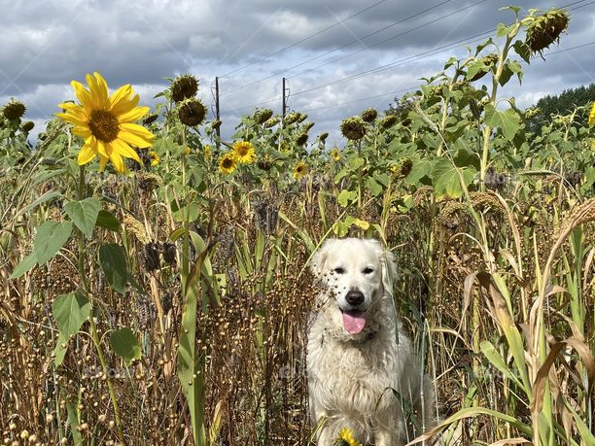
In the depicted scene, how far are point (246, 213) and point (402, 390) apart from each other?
4.19 ft

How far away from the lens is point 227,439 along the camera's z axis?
1718 millimetres

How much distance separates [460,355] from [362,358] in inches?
21.6

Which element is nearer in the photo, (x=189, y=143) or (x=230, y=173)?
(x=189, y=143)

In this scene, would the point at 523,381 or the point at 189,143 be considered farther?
the point at 189,143

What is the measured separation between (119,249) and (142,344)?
1.29ft

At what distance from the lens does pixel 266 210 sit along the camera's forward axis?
3.18m

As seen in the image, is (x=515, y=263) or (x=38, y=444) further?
(x=515, y=263)

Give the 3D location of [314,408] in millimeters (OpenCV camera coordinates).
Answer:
(87, 962, 3055)

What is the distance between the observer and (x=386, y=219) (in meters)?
3.40

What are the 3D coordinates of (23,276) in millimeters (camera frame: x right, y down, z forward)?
(-1017, 199, 2181)

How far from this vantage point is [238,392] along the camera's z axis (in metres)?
1.76

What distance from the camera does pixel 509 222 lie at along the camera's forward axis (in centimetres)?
163

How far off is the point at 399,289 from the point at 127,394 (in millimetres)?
2344

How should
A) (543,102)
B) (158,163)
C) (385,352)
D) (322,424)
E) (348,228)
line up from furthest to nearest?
1. (543,102)
2. (158,163)
3. (348,228)
4. (385,352)
5. (322,424)

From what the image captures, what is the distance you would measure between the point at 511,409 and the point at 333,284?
1213 millimetres

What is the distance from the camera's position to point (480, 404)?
2.29 metres

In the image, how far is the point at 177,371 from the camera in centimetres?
148

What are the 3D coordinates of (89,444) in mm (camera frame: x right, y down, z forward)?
(-594, 634, 1671)

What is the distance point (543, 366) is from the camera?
1.36 m

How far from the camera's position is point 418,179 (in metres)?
3.38

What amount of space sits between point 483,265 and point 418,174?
3.94 feet

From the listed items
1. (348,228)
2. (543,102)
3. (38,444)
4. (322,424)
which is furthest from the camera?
(543,102)
